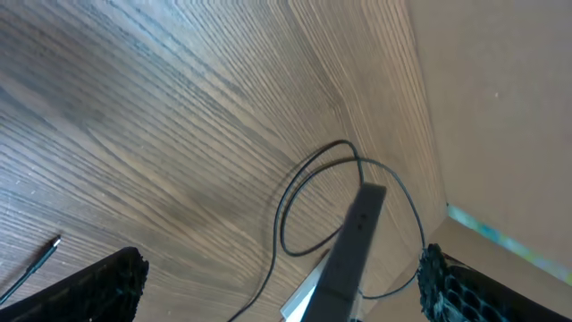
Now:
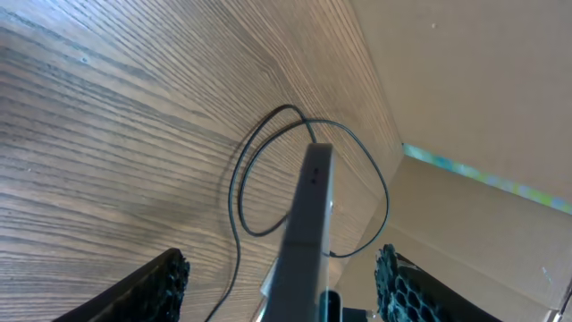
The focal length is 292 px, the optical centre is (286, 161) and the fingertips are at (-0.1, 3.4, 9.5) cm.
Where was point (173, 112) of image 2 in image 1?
[252, 125]
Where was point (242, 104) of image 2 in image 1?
[307, 131]
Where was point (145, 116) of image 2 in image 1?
[230, 124]
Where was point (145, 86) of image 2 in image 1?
[238, 101]
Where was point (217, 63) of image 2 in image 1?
[296, 93]
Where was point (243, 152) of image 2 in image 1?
[298, 174]
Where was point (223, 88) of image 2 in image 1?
[295, 115]
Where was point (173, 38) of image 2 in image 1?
[268, 68]
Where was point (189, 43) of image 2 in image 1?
[279, 73]
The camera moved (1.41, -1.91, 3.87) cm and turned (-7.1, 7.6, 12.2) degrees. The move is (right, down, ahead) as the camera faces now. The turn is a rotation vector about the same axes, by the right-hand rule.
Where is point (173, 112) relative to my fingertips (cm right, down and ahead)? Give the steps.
Match in image 1: (252, 125)
Lens distortion: small
Corrected for the turn = (252, 125) rotated by (7.1, -7.6, -12.2) degrees = (200, 99)
Shift in x = 200 − 173 = 27 px
Pixels from centre = 200 − 286 = -86 px
Depth = (focal length × move right − pixels from centre × move ahead) / shift = (292 × 1.41 − (-86) × 3.87) / 27 = (411.72 − (-332.82)) / 27 = 744.54 / 27 = 27.6 cm
Right of the camera = (x − centre x) × depth / focal length = (173 − 286) × 27.6 / 292 = -10.7 cm
Down from the camera = (y − centre y) × depth / focal length = (112 − 161) × 27.6 / 292 = -4.6 cm
Offset = (right, down, depth) − fingertips = (-10.7, -4.6, 27.6) − (-0.1, 3.4, 9.5) = (-10.6, -8.0, 18.1) cm
If I closed now, would that point be between the fingertips? no
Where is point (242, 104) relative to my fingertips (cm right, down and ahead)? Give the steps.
Match in image 1: (307, 131)
Lens distortion: small
Corrected for the turn = (307, 131) rotated by (7.1, -7.6, -12.2) degrees = (258, 94)
Shift in x = 258 − 242 = 16 px
Pixels from centre = 258 − 286 = -28 px
Depth = (focal length × move right − pixels from centre × move ahead) / shift = (292 × 1.41 − (-28) × 3.87) / 16 = (411.72 − (-108.36)) / 16 = 520.08 / 16 = 32.5 cm
Right of the camera = (x − centre x) × depth / focal length = (242 − 286) × 32.5 / 292 = -4.9 cm
Down from the camera = (y − centre y) × depth / focal length = (104 − 161) × 32.5 / 292 = -6.3 cm
Offset = (right, down, depth) − fingertips = (-4.9, -6.3, 32.5) − (-0.1, 3.4, 9.5) = (-4.8, -9.7, 23.0) cm
If I closed now, would that point be between the fingertips? no
